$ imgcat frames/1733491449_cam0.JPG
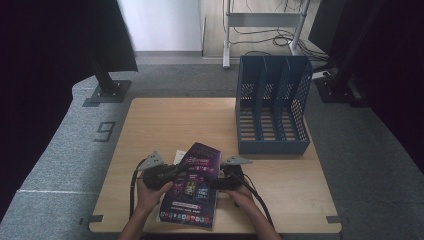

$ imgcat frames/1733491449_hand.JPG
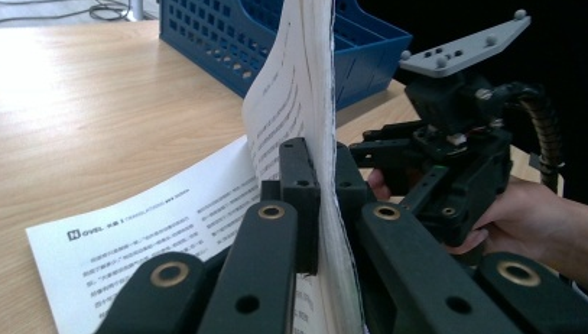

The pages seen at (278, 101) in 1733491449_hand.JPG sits 15.4 centimeters from the camera.
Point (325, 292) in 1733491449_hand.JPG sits 8.5 centimeters from the camera.
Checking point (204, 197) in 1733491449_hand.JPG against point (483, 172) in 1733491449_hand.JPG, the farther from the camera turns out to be point (204, 197) in 1733491449_hand.JPG.
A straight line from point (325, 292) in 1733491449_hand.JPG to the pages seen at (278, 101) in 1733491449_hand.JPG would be 9.7 centimeters long.
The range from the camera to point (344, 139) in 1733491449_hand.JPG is 37.0 centimeters.
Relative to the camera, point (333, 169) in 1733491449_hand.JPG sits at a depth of 8.5 centimeters.
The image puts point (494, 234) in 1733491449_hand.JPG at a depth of 23.1 centimeters.
